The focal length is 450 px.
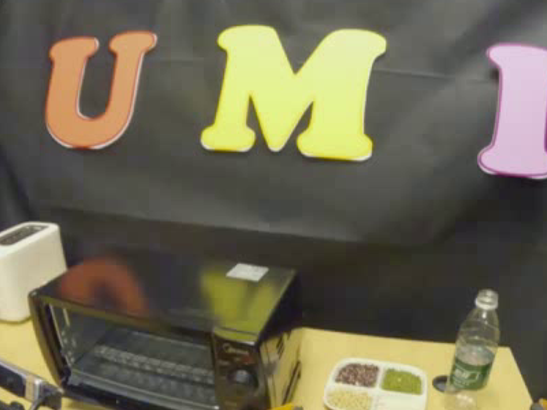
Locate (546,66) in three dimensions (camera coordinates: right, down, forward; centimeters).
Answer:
(48.3, -31.4, 67.1)

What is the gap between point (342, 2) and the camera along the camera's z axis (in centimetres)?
78.1

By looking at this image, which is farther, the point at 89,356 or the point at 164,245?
the point at 164,245

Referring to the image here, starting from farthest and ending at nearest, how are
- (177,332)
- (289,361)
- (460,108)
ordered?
(460,108) → (289,361) → (177,332)

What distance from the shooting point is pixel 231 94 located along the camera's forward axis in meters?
0.860

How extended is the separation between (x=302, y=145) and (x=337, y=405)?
1.734ft

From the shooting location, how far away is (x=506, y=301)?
76.0 centimetres

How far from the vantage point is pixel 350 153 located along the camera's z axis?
816 millimetres

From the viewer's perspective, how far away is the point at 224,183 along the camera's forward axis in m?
0.883

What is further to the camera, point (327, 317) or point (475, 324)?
point (327, 317)

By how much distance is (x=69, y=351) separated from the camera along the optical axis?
57.4 centimetres

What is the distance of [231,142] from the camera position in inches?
34.28

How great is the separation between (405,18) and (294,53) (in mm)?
226

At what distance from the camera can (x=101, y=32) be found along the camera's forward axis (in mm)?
863

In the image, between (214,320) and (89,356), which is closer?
(214,320)

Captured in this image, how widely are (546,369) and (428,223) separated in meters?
0.469

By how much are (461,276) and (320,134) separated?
1.361 ft

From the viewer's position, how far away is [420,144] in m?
0.772

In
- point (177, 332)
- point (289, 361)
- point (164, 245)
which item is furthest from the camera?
point (164, 245)

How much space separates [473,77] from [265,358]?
0.650 meters

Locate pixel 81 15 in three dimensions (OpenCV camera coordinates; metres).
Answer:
(-0.487, -0.487, 0.855)

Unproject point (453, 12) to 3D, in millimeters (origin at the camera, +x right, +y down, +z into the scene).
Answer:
(310, -429, 720)

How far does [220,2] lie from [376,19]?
1.088 feet
